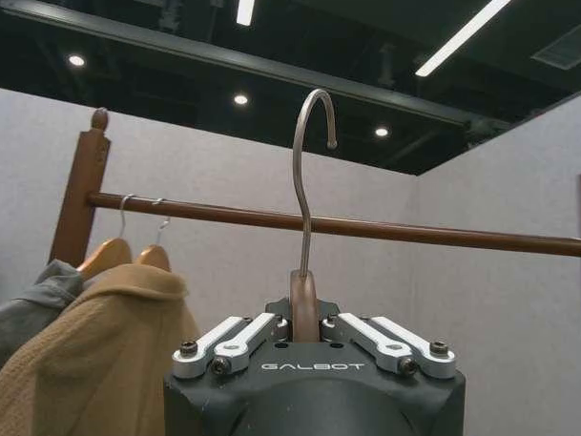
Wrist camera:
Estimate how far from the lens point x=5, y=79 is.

4.43 metres

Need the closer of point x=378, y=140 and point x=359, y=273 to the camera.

Point x=359, y=273

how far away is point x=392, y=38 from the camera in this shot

4.14 metres

